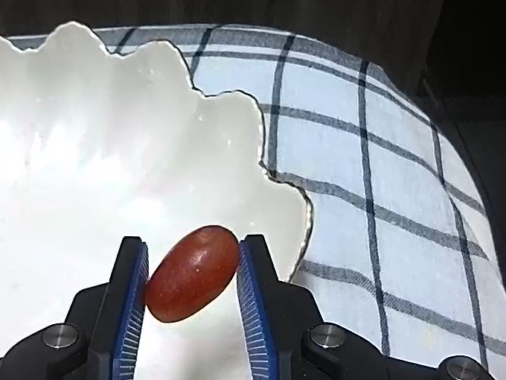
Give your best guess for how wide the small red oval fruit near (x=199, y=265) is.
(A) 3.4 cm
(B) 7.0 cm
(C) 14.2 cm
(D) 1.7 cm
D
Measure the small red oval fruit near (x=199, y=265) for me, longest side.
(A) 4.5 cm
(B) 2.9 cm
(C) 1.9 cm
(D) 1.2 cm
B
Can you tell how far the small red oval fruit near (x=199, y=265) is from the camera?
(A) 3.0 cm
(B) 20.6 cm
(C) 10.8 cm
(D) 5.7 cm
C
